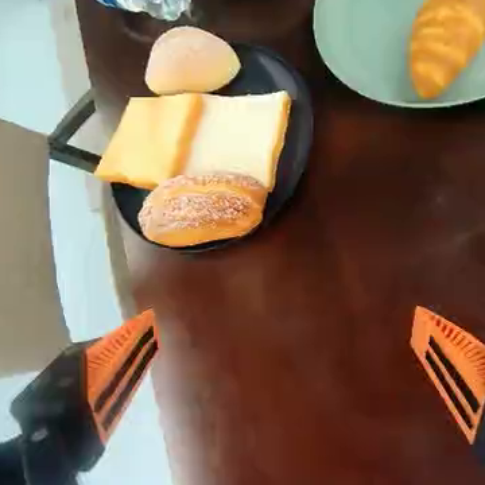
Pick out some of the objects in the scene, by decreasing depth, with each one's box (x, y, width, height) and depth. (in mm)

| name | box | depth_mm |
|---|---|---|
| black plate | [112, 43, 202, 210] | 370 |
| bread slice | [94, 94, 109, 96] | 357 |
| sugar-dusted bread roll | [146, 27, 95, 69] | 349 |
| bread slice | [183, 92, 108, 99] | 343 |
| sugar-dusted bread roll | [139, 172, 128, 76] | 288 |

